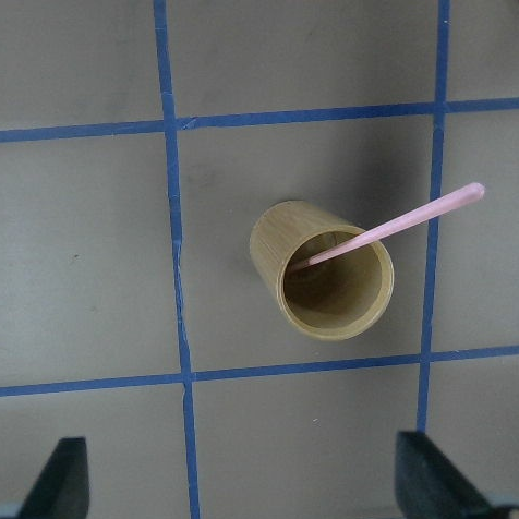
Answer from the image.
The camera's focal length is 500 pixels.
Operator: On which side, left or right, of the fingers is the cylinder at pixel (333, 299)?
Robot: right
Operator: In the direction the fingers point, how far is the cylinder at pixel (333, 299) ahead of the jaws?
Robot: about 25.1cm
